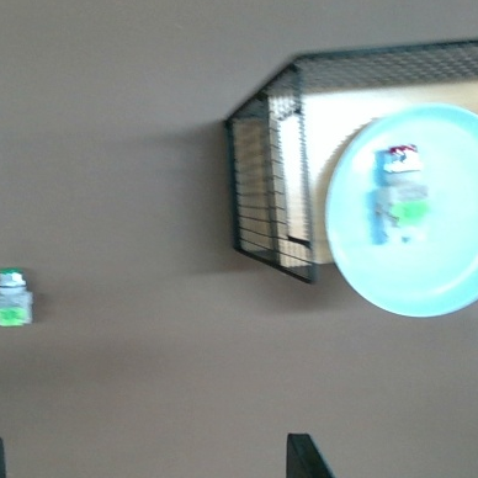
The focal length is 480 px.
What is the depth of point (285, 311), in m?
0.60
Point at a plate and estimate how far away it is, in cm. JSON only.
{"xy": [439, 272], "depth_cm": 44.0}
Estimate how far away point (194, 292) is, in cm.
58.4
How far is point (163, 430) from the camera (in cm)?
60.6
